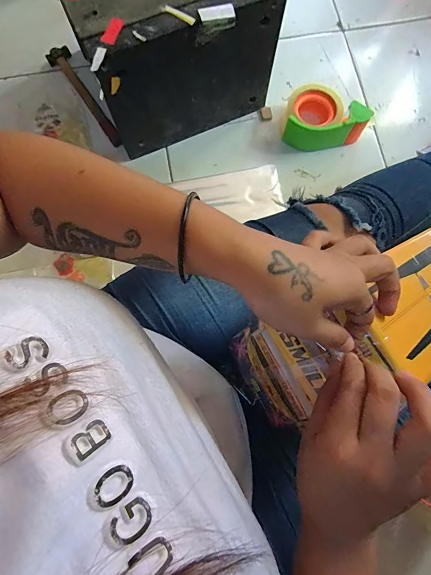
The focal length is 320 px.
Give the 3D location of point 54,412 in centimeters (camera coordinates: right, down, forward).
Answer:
(-7.4, 5.8, 14.9)

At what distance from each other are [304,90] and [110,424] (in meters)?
0.634

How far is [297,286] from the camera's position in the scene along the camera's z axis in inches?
7.39

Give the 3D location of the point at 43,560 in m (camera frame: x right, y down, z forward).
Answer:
(-0.066, 0.105, 0.124)

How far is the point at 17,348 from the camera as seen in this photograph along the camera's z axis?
153 mm

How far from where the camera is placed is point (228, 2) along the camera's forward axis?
424mm

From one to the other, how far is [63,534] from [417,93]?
845 mm

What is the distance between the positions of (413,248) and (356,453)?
22.5cm

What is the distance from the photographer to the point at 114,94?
45.9 cm

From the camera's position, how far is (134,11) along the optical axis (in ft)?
1.389

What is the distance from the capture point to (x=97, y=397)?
163 mm

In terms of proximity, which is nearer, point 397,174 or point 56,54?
point 397,174

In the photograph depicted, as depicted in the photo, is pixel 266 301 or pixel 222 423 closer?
pixel 266 301

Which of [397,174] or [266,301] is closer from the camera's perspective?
[266,301]

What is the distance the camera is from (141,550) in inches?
5.61

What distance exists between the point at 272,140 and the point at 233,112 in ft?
0.291

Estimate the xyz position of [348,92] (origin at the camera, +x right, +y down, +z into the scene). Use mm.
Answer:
(267, -391, 647)

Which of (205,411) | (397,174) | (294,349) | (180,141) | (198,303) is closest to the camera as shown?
(294,349)

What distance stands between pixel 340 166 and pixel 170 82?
1.104ft

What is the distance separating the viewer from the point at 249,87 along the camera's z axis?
1.844 feet

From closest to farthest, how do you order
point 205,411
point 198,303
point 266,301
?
point 266,301, point 205,411, point 198,303

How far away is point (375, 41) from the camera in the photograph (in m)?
0.662

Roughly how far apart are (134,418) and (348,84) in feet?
2.442
